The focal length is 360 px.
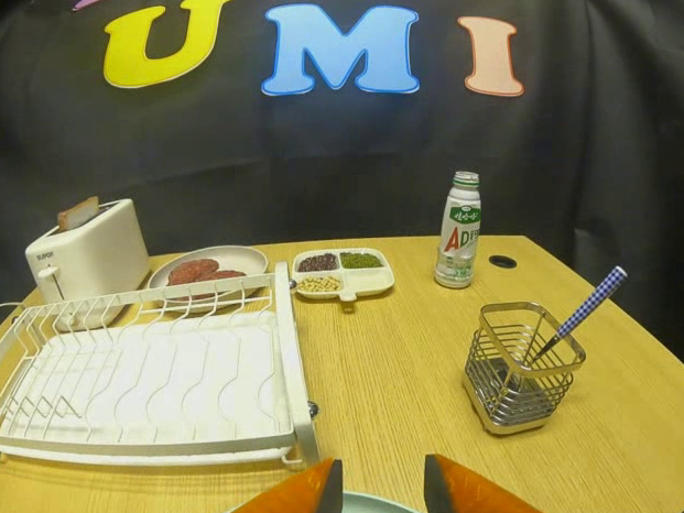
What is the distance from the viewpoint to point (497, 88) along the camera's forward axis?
769 millimetres

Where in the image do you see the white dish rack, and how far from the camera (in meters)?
(133,379), 0.339 meters

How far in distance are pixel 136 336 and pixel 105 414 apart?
14.9cm

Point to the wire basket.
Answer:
(521, 368)

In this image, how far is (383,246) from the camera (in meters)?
0.721

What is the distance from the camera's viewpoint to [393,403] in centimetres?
31.5

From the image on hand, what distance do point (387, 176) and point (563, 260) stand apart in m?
0.603

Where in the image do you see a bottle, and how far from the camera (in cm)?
(459, 230), 50.5 cm

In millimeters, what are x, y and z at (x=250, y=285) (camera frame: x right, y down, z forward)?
(-113, 38, 436)

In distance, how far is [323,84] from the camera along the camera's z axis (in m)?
0.720

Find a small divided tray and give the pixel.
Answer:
[343,272]

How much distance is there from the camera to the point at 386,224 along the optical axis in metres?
0.857

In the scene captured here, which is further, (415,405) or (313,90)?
(313,90)

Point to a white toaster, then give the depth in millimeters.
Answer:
[89,250], 414 millimeters

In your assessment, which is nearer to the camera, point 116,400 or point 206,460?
point 206,460

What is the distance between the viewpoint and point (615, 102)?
68.8cm

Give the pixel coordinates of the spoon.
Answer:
(579, 313)

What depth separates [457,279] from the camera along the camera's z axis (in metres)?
0.538

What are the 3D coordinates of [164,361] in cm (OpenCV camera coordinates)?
(-21.2, 12.9, 36.9)

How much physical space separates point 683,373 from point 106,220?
0.876m

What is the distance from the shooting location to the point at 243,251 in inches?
24.78

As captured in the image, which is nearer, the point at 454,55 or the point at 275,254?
the point at 275,254

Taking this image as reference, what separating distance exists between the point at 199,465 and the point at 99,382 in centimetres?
19.4
